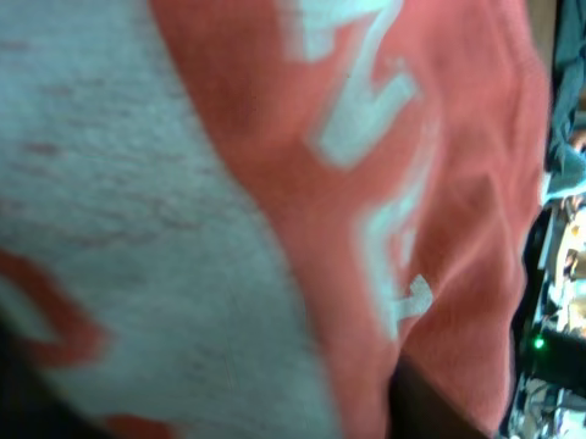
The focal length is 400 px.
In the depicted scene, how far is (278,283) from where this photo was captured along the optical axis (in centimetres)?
5.7

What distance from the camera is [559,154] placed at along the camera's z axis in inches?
21.44

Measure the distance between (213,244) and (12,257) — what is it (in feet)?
0.080

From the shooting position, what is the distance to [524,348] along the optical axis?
440 millimetres

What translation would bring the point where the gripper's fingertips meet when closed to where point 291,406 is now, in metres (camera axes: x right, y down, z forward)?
(-0.002, -0.006, -0.037)

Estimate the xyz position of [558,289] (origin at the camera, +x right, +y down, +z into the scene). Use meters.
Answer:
(0.334, 0.088, 0.486)

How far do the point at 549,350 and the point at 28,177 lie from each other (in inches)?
20.45

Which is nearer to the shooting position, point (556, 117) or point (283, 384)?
point (283, 384)

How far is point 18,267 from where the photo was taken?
0.165ft

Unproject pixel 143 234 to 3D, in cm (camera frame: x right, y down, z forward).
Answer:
(-1.9, 0.2, 5.2)

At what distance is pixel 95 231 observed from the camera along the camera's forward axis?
0.165 ft

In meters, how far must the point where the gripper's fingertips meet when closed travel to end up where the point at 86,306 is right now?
0.057

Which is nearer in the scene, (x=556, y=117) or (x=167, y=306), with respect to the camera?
(x=167, y=306)

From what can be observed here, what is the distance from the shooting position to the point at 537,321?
448 mm

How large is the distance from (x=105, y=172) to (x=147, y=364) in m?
0.026

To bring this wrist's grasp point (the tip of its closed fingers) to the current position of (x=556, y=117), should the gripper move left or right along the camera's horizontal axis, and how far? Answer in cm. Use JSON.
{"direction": "right", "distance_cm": 34.4}

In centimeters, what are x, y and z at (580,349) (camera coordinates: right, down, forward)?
(31.0, 14.0, 41.5)

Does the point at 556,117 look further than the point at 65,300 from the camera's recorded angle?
Yes

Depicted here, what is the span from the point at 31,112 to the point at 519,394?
0.488 metres

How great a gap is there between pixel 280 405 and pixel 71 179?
42 mm

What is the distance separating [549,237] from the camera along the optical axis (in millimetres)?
520

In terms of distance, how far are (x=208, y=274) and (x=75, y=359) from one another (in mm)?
21

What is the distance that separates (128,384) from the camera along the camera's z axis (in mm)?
54

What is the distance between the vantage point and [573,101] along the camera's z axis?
55.0cm
